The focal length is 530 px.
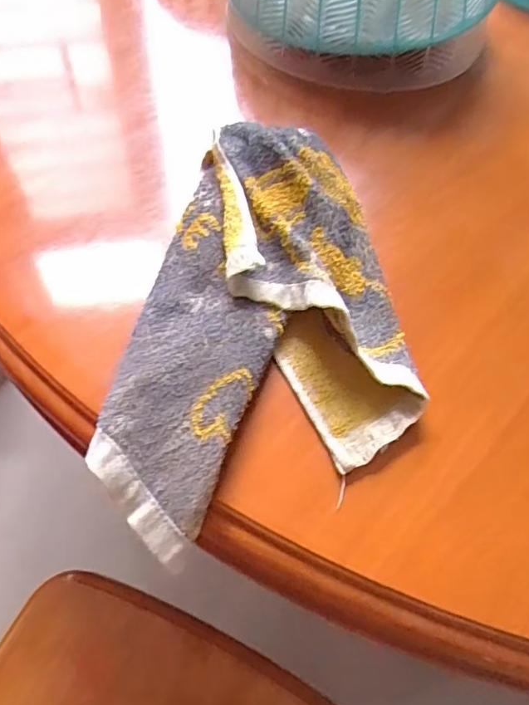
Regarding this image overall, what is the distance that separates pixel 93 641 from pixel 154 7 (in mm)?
682

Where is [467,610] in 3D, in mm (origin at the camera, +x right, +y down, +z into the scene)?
(91, 115, 241)

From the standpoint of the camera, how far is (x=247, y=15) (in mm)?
473

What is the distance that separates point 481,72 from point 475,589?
44.8 centimetres

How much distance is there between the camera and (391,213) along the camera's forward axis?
1.232 feet

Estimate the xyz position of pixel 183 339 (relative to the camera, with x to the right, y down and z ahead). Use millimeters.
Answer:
(-43, -7, 280)

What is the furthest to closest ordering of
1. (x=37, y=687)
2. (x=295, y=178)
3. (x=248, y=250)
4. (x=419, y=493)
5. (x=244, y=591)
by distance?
1. (x=244, y=591)
2. (x=37, y=687)
3. (x=295, y=178)
4. (x=248, y=250)
5. (x=419, y=493)

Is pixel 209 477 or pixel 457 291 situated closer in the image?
pixel 209 477

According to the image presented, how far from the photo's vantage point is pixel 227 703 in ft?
1.57

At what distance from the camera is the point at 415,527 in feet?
0.84

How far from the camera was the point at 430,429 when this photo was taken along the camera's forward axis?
0.932 ft

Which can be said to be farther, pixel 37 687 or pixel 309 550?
pixel 37 687

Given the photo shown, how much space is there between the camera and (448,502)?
10.38 inches

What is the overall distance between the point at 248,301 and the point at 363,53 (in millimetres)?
274

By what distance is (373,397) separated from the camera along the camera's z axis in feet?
0.95

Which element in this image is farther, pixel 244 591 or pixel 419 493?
pixel 244 591

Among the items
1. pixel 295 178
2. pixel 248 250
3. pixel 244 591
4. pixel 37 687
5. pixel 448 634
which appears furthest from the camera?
pixel 244 591

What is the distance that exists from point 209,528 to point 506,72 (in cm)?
49.9

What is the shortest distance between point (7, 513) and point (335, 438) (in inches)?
41.78

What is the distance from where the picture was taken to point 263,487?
26.5 cm

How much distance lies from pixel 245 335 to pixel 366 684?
43.76 inches

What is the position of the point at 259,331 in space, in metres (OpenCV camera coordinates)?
(-0.003, -0.011, 0.292)

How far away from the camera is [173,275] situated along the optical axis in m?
0.31
